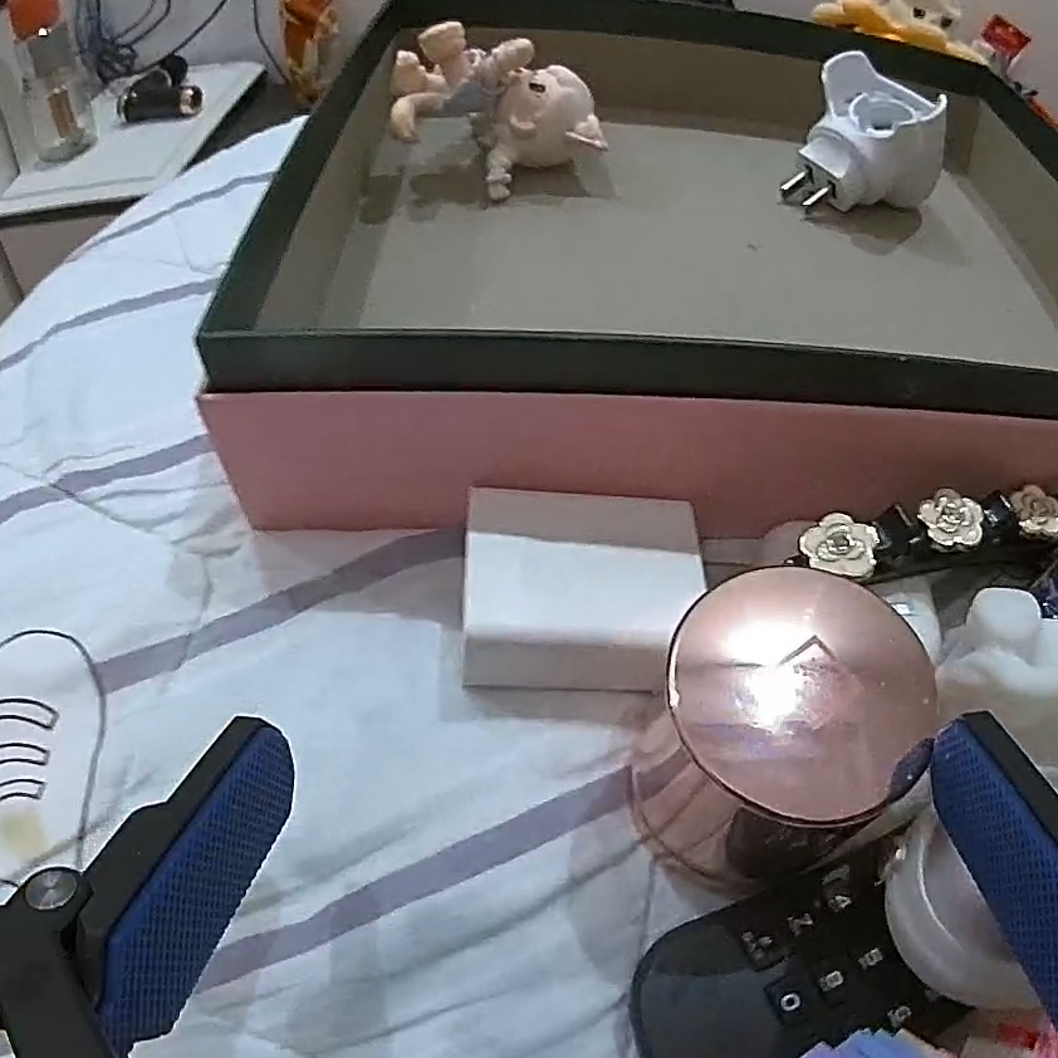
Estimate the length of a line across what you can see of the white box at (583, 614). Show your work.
Real span ≈ 4.1 cm
Opposite edges: (580, 690), (588, 495)
Span in pixels = √((588 - 580)² + (690 - 495)²) = 195 px
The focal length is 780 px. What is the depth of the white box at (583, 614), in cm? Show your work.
Distance = focal length × real span / span in pixels = 780 × 4.1 / 195 = 16.4 cm
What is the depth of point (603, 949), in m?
0.125
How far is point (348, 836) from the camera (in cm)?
13.2
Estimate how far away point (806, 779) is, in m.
0.105
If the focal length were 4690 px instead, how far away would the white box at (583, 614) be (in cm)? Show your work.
Distance = focal length × real span / span in pixels = 4690 × 4.1 / 195 = 98.6 cm
